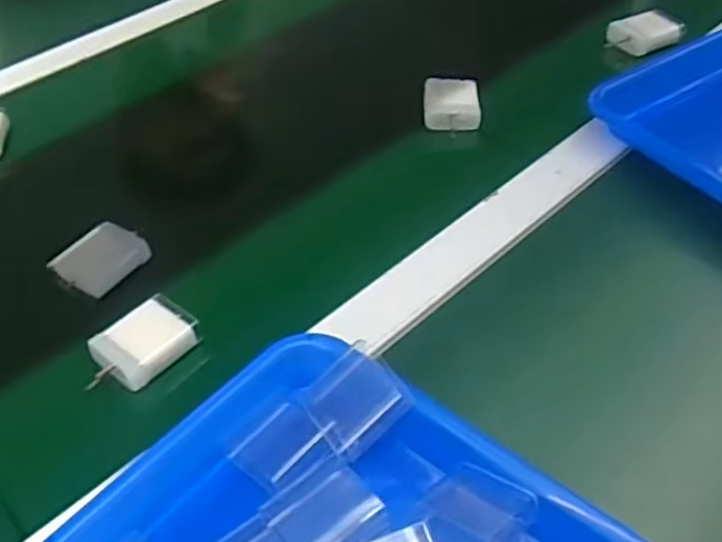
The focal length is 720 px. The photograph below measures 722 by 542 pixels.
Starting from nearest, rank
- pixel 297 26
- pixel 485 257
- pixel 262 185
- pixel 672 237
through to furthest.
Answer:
pixel 485 257 < pixel 672 237 < pixel 297 26 < pixel 262 185

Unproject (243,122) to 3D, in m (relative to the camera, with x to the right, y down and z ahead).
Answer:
(-0.178, -0.226, 1.098)

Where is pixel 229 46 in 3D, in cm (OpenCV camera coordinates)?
(-19.2, -32.7, 105.2)

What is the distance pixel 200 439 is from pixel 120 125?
0.837 metres

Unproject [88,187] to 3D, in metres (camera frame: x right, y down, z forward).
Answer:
(-0.421, -0.130, 1.115)

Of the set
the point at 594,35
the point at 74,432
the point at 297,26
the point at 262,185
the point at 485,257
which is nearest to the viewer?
the point at 74,432

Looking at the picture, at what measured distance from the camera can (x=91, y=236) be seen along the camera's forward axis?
0.476 metres

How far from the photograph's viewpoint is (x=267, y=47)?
1046 mm

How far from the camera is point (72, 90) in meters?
1.020

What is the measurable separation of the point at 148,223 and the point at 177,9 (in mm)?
480

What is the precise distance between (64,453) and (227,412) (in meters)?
0.098

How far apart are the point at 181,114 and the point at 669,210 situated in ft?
2.562

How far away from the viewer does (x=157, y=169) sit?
1.120 metres

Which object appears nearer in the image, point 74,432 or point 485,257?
point 74,432

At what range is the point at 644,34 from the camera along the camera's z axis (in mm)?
627

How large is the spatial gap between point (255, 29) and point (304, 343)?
2.525 ft

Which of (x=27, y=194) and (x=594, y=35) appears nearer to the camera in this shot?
(x=594, y=35)

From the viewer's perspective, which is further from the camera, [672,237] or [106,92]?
[106,92]

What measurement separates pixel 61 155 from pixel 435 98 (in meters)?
0.723

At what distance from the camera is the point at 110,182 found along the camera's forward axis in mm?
1118

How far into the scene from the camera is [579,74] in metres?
0.653

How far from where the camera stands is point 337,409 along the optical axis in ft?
1.209

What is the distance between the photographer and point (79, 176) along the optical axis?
1.106 m
